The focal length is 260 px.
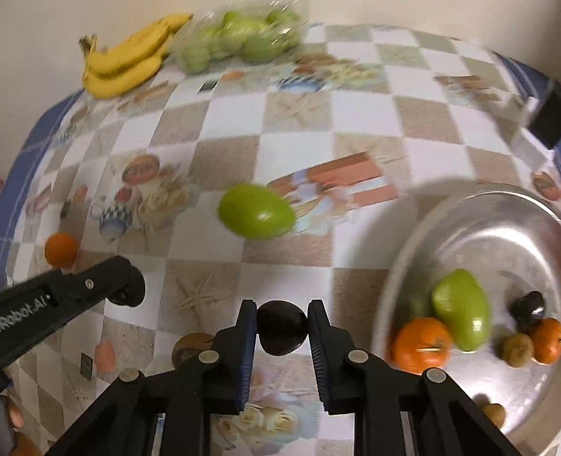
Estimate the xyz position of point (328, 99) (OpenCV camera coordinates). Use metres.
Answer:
(0.048, -0.129, 0.237)

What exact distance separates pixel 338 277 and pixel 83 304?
0.155 meters

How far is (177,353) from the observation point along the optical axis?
0.557ft

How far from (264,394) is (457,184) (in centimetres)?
22.3

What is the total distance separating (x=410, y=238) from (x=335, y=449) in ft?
0.489

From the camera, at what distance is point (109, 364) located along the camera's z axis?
171mm

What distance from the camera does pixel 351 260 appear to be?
0.579ft

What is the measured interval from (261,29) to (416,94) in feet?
0.632

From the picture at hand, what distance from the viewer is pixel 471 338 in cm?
11.6

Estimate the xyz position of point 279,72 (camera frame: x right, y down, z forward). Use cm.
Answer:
(-0.1, -18.2, 26.7)

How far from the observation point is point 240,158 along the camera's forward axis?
0.226 meters

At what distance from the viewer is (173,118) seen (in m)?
0.268

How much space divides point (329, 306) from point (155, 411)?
0.429 ft

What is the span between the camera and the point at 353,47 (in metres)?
0.274

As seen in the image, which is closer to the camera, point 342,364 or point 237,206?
point 342,364

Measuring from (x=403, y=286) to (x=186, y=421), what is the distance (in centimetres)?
13.5

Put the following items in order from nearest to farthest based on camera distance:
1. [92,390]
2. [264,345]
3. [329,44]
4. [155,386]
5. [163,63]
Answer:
[155,386] < [264,345] < [92,390] < [329,44] < [163,63]

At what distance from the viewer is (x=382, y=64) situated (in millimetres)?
252

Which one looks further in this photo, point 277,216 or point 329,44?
point 329,44

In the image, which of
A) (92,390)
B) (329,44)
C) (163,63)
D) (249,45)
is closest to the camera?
(92,390)

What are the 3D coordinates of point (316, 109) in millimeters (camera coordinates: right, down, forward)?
(35, -115, 234)

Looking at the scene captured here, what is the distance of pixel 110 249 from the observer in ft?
0.711
